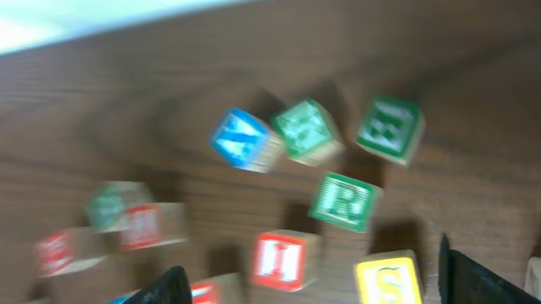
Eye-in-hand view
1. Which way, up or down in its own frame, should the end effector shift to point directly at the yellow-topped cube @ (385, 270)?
Down.
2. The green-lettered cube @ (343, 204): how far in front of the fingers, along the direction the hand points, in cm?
9.2 centimeters.
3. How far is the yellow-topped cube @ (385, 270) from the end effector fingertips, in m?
0.095 meters.
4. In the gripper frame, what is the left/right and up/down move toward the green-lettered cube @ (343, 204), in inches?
Right 0.8 inches and down 1.1 inches.
